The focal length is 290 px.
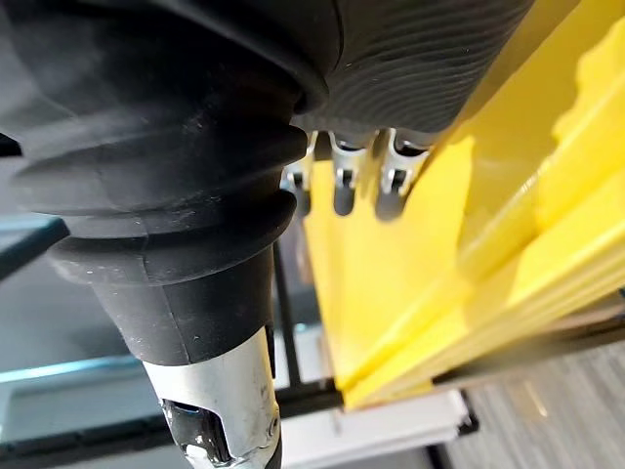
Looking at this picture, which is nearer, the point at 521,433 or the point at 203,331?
the point at 203,331

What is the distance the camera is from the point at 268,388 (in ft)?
0.310

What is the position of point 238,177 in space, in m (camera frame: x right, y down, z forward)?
(-0.012, -0.013, 0.055)

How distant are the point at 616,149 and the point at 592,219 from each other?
1.9 centimetres

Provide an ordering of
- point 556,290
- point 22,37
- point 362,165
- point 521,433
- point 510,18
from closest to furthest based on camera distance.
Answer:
1. point 22,37
2. point 510,18
3. point 556,290
4. point 362,165
5. point 521,433

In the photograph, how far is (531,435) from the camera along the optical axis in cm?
88.3

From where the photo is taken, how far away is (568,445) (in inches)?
31.10

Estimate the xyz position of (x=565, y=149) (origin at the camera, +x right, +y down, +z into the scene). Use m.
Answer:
(0.075, -0.028, 0.084)

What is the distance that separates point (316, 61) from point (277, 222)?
3.3 centimetres

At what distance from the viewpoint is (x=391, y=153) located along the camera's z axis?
13.7cm

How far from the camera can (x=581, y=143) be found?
0.261ft

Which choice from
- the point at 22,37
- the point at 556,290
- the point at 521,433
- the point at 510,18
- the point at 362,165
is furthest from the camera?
the point at 521,433

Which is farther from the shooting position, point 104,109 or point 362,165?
point 362,165

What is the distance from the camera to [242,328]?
0.253 ft

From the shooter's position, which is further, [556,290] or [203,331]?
[556,290]

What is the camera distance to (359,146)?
0.466 feet

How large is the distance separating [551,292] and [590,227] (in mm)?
36

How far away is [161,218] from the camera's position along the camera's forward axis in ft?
0.179

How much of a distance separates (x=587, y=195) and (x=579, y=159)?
11 millimetres

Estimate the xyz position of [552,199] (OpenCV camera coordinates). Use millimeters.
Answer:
(76, -14, 90)

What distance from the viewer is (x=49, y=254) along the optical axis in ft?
0.199

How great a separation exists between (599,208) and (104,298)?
0.121m

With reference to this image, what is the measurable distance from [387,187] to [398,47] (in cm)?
9.6
